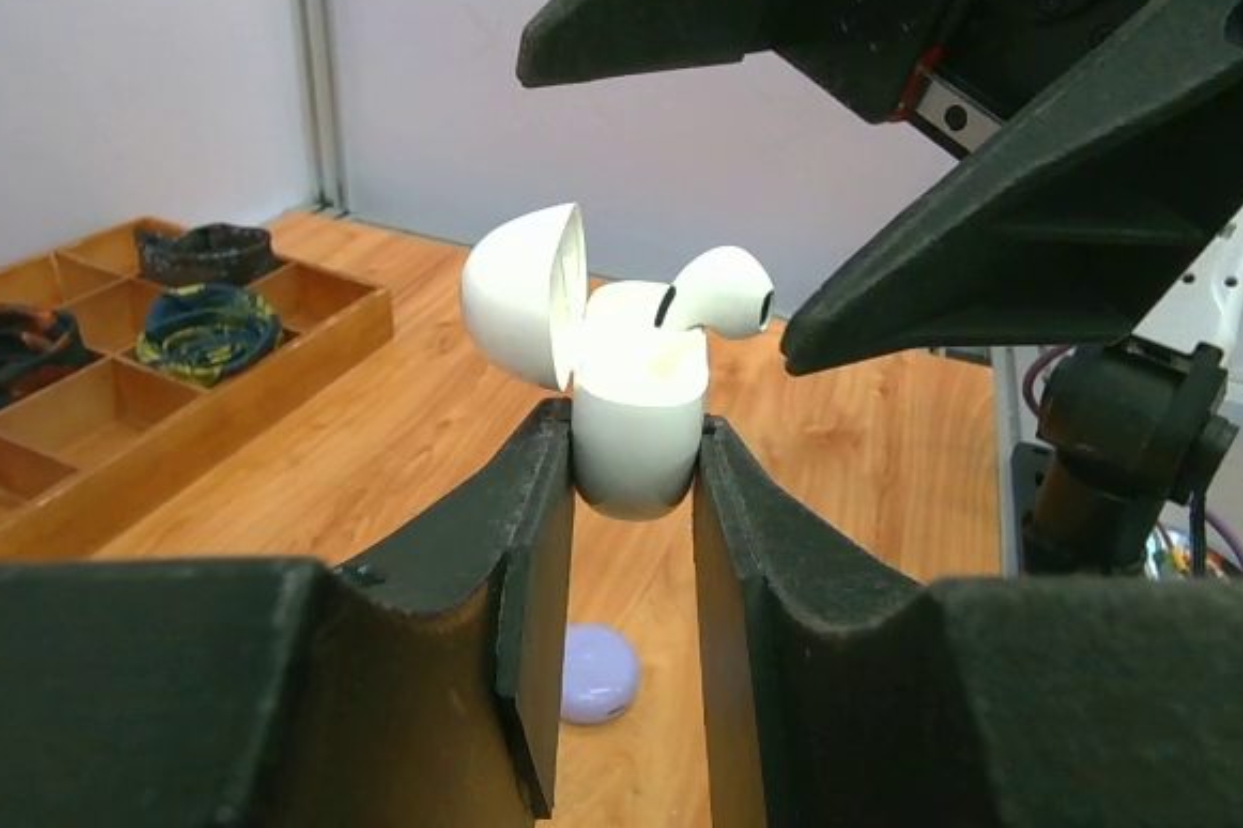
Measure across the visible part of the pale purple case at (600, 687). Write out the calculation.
Real size ~ 4.5 cm
Edges: (599, 723), (604, 625)
Size in pixels = sqrt((604 - 599)**2 + (723 - 625)**2) = 98 px
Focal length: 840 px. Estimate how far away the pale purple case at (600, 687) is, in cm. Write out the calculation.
Distance = focal length * real size / size in pixels = 840 * 4.5 / 98 = 38.6 cm
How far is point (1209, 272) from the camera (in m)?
0.417
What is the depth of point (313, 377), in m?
0.588
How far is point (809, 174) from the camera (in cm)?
78.2
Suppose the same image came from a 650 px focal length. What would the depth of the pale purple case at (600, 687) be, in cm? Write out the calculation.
Distance = focal length * real size / size in pixels = 650 * 4.5 / 98 = 29.8 cm
